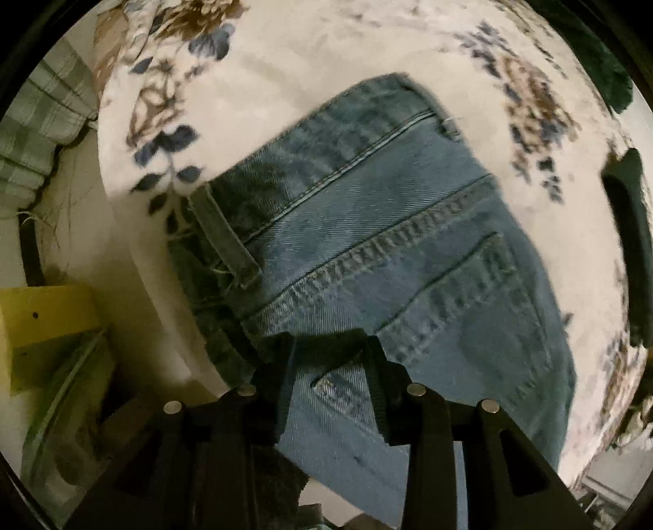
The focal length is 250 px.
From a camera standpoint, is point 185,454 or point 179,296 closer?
point 185,454

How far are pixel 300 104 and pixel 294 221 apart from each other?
83 millimetres

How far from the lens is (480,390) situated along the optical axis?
0.138 metres

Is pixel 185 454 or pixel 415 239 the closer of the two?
pixel 185 454

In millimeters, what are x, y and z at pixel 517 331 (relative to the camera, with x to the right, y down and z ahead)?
(133, 38, 139)

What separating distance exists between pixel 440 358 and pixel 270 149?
0.503ft

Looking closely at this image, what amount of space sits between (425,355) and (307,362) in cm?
6.6

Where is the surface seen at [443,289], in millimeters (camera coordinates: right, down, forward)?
(64, 6, 131)

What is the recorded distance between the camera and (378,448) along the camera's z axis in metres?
0.137

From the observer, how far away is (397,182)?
125 mm

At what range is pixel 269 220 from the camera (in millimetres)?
121

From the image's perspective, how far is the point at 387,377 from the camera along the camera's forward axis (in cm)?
8.7

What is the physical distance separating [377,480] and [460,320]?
0.133m

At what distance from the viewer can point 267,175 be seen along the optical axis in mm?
122

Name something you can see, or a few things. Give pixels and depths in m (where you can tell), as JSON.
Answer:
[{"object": "green plaid cloth", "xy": [44, 122]}, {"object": "faded blue denim pants", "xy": [367, 228], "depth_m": 0.124}]

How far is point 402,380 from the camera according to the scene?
0.274ft

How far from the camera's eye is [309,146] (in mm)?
122

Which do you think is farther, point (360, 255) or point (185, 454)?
point (360, 255)
